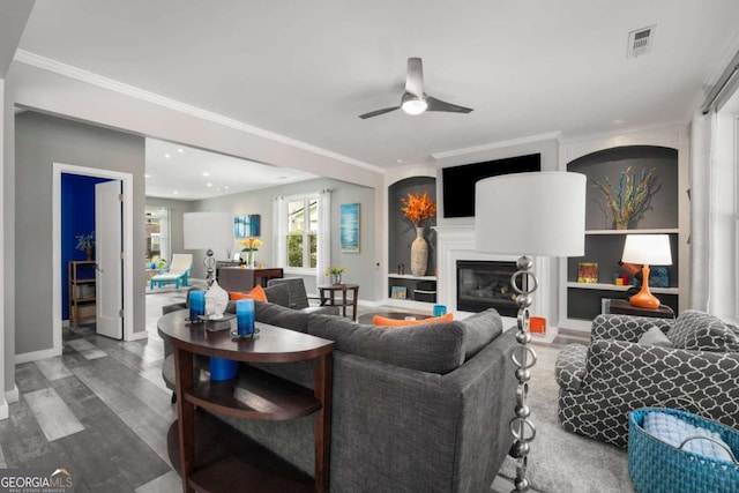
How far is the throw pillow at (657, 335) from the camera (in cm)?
220.3
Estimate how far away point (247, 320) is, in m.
1.535
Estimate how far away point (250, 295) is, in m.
2.932
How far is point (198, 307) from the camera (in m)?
1.847
